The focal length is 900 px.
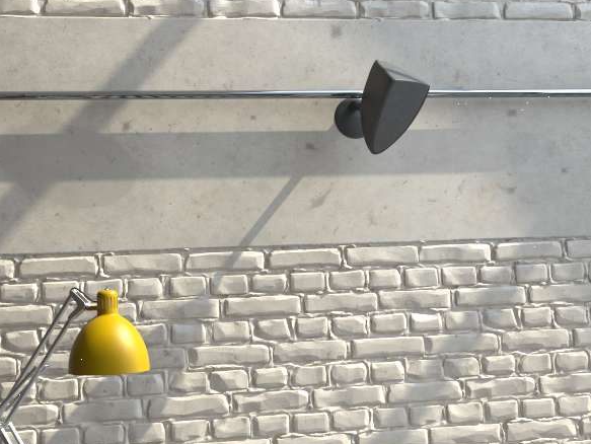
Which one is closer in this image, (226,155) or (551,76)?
(226,155)

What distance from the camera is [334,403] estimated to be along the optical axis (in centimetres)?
303

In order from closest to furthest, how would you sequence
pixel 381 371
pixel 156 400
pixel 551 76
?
1. pixel 156 400
2. pixel 381 371
3. pixel 551 76

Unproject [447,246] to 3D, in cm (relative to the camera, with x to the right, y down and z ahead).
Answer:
(52, 8, 316)

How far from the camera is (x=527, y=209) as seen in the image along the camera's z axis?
3.25 m

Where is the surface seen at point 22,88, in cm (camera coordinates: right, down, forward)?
(-89, -43, 284)

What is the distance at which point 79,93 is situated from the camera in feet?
9.28

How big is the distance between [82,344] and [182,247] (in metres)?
0.85

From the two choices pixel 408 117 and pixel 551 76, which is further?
pixel 551 76

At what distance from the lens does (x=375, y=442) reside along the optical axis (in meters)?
3.05

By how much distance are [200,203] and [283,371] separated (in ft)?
2.03

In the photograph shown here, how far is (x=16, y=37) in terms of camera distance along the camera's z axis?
2.85 meters

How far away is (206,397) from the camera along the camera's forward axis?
292 cm

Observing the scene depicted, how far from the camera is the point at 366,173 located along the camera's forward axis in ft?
10.2

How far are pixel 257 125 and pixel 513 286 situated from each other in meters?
1.05

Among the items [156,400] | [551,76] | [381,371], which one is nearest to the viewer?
[156,400]

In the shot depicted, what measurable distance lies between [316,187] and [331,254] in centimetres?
24

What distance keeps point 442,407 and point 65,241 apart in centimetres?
138

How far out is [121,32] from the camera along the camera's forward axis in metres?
2.93

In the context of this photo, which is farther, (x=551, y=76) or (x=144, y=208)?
(x=551, y=76)

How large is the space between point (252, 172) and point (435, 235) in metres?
0.67

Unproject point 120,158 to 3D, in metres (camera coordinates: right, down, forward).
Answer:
(-0.58, -0.21, 2.90)

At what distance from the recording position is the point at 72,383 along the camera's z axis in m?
2.81
